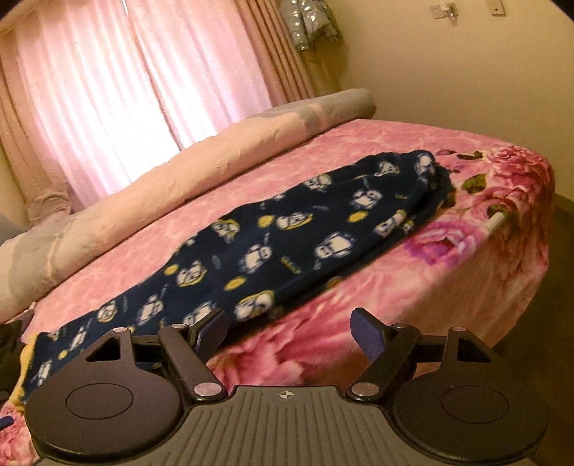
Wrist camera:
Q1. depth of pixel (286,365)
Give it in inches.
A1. 9.0 in from the camera.

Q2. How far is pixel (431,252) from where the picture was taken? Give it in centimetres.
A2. Somewhere near 27.2 cm.

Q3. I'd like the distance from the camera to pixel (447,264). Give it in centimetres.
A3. Approximately 25.1 cm.

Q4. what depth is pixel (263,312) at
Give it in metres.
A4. Roughly 0.273 m.

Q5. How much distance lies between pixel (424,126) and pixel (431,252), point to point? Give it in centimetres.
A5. 54.3 cm

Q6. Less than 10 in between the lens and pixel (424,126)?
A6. No

